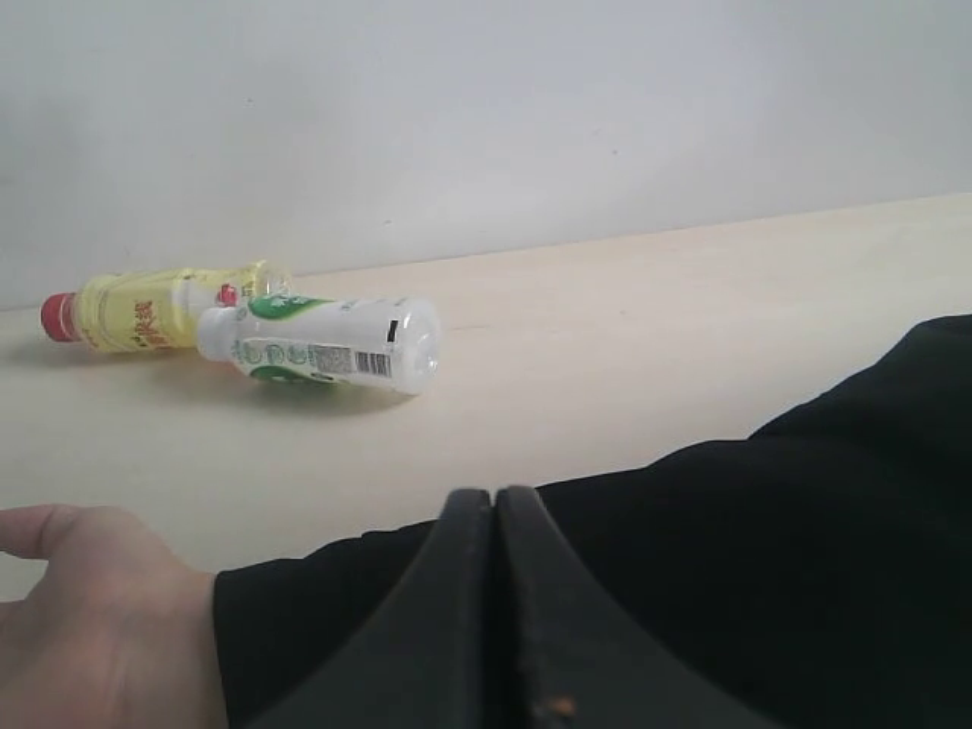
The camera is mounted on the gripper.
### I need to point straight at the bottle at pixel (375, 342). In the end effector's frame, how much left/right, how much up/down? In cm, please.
left 6.2 centimeters, down 8.4 centimeters

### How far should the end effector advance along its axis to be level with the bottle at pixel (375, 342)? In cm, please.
31.1 centimeters

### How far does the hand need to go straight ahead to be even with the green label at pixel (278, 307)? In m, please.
0.362 meters

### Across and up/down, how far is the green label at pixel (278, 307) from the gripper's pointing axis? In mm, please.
left 130 millimeters, down 79 millimeters

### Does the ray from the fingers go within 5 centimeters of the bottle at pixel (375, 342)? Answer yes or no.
no

